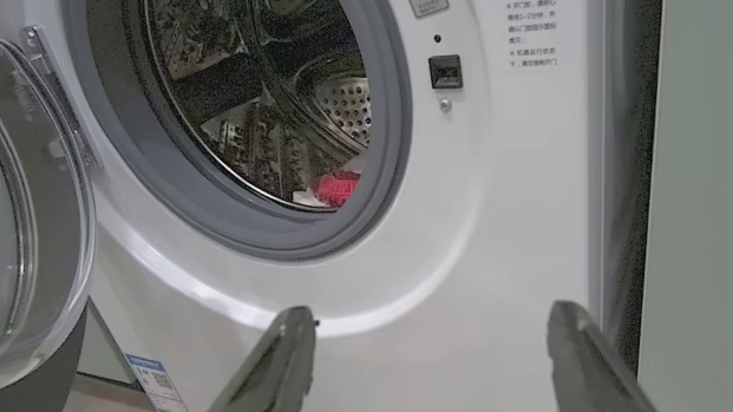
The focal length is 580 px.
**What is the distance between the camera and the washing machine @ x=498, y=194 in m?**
Roughly 0.400 m.

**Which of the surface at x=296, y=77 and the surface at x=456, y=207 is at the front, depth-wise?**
The closer one is the surface at x=456, y=207.

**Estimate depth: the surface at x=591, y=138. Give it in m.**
Close to 0.354 m.

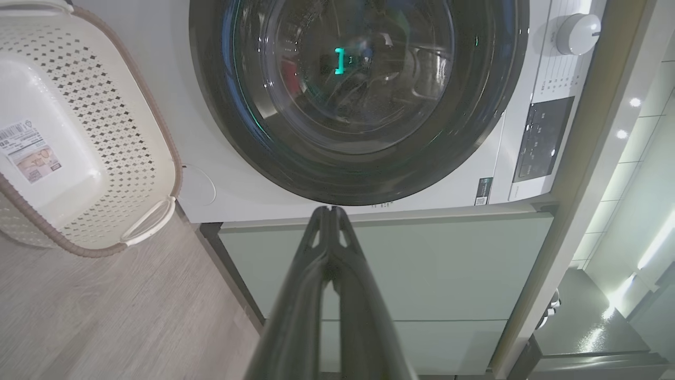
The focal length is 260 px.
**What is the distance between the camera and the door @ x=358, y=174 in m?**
Roughly 0.474 m.

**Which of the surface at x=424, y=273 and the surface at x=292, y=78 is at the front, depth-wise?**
The closer one is the surface at x=292, y=78.

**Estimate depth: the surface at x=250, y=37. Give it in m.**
Close to 0.383 m.

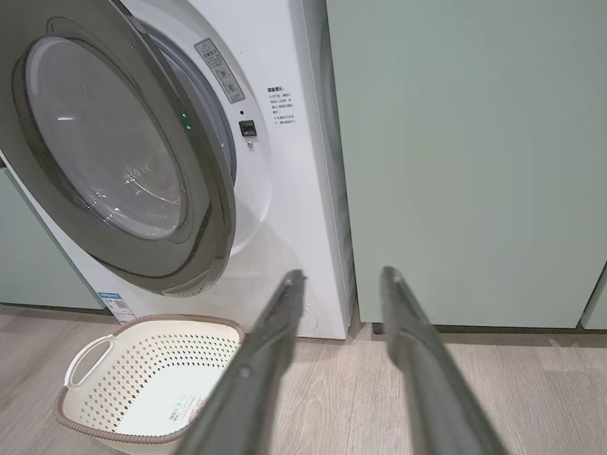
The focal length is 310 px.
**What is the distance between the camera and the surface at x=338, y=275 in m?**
Roughly 0.572 m.

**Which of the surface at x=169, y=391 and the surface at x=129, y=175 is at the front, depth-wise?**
The closer one is the surface at x=129, y=175.

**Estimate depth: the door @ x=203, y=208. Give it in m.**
Close to 0.416 m.

